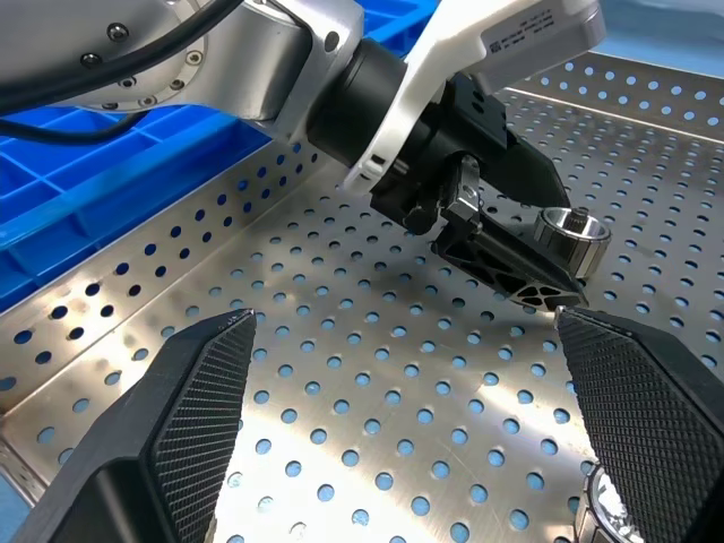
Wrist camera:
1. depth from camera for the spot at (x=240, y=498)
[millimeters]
around 164 millimeters
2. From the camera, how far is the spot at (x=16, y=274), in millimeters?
around 183 millimeters
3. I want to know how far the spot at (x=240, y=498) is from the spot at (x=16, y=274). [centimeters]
around 12.9 centimeters
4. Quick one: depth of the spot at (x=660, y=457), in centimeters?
around 6.9 centimeters
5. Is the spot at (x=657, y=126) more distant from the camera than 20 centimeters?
yes
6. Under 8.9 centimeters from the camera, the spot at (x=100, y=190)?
no
